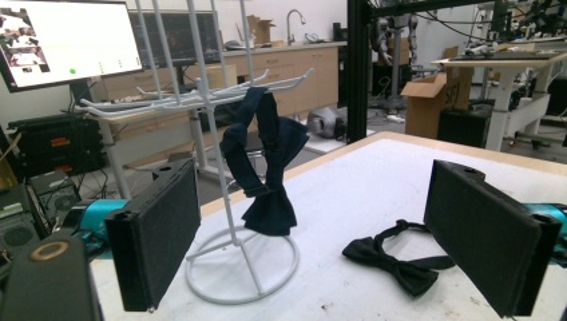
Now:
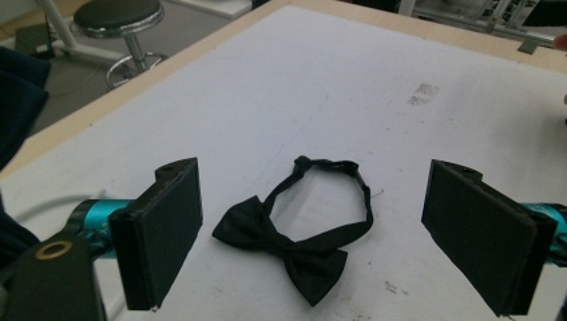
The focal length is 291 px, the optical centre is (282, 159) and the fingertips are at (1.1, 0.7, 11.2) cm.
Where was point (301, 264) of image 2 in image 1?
[404, 271]
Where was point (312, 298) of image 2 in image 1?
[413, 291]
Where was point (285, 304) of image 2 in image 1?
[394, 296]
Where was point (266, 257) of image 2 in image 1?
[379, 270]
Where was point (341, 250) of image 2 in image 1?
[433, 271]
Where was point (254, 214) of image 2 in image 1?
[370, 244]
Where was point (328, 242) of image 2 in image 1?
[422, 264]
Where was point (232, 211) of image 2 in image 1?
[354, 242]
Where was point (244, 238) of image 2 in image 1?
[364, 256]
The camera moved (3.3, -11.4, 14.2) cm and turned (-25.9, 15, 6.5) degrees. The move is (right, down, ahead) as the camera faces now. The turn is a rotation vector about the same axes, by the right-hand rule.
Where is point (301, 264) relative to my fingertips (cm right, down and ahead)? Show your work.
Match in image 1: (404, 271)
Lens distortion: small
Without the rotation = (404, 271) rotated by (25.9, -15, -6.5) degrees = (320, 123)
Parallax in y = 123 - 264 = -141 px
Pixels from centre = 123 - 159 = -36 px
Depth = (focal length * move down - pixels from centre * move ahead) / parallax = (291 * (-11.4) - (-36) * 14.2) / (-141) = (-3317.4 - (-511.2)) / (-141) = -2806.2 / (-141) = 19.9 cm
Right of the camera = (x - centre x) * depth / focal length = (301 - 282) * 19.9 / 291 = 1.3 cm
Down from the camera = (y - centre y) * depth / focal length = (264 - 159) * 19.9 / 291 = 7.2 cm
Offset = (right, down, depth) - fingertips = (1.3, 7.2, 19.9) - (1.1, 0.7, 11.2) = (0.2, 6.5, 8.7) cm
If I closed now, would that point be between the fingertips? no
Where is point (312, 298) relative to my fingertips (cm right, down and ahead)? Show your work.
Match in image 1: (413, 291)
Lens distortion: small
Without the rotation = (413, 291) rotated by (25.9, -15, -6.5) degrees = (327, 138)
Parallax in y = 138 - 298 = -160 px
Pixels from centre = 138 - 159 = -21 px
Depth = (focal length * move down - pixels from centre * move ahead) / parallax = (291 * (-11.4) - (-21) * 14.2) / (-160) = (-3317.4 - (-298.2)) / (-160) = -3019.2 / (-160) = 18.9 cm
Right of the camera ≈ 1.9 cm
Down from the camera ≈ 9.2 cm
Offset = (right, down, depth) - fingertips = (1.9, 9.2, 18.9) - (1.1, 0.7, 11.2) = (0.8, 8.5, 7.7) cm
If I closed now, would that point be between the fingertips? no
